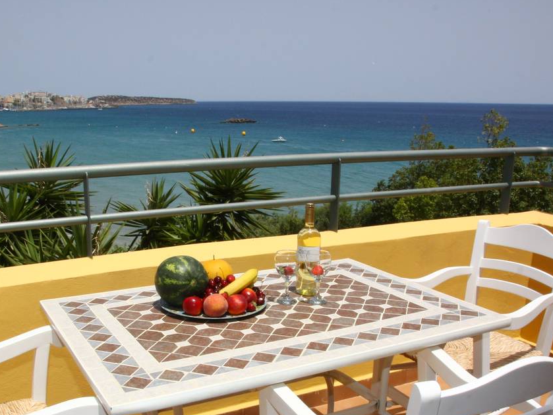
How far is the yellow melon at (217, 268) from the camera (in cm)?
193.8
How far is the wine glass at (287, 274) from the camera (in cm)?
208.8
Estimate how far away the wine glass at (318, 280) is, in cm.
195.6
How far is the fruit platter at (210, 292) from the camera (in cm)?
180.4
